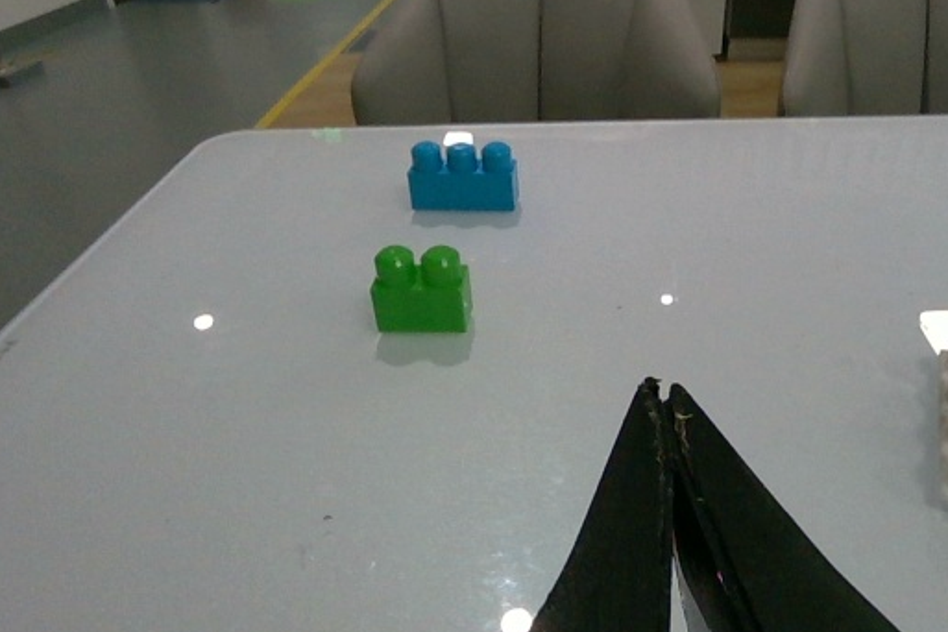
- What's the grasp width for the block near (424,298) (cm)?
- 6.7 cm
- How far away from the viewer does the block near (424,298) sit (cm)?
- 51.0 cm
